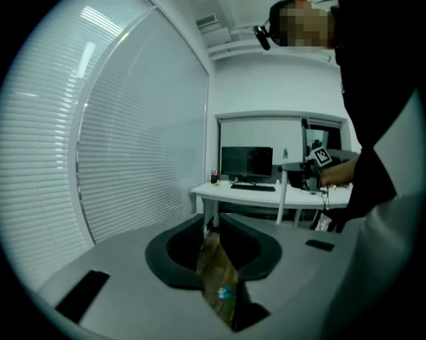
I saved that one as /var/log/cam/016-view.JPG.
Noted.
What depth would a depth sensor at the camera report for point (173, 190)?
About 0.778 metres.

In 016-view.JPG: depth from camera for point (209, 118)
About 1.283 metres.

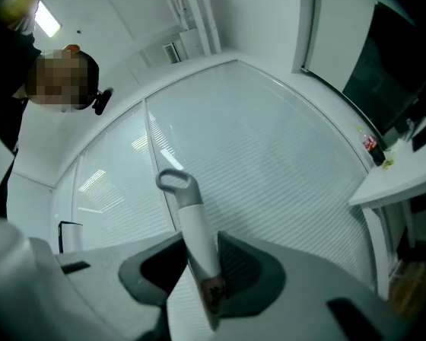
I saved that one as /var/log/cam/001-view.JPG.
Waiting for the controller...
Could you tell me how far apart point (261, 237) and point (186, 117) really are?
About 0.842 metres.

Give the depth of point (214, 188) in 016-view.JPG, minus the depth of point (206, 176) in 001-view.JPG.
0.439 metres.

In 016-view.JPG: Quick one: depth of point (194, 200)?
About 1.068 metres.

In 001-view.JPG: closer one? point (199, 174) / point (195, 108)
Point (199, 174).

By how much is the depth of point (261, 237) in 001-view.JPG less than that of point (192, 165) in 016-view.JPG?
0.583 metres.

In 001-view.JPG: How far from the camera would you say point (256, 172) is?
About 0.537 metres.

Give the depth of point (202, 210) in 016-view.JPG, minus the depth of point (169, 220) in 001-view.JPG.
0.456 metres.

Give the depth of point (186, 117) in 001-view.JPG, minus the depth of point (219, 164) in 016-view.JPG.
-0.863 metres.

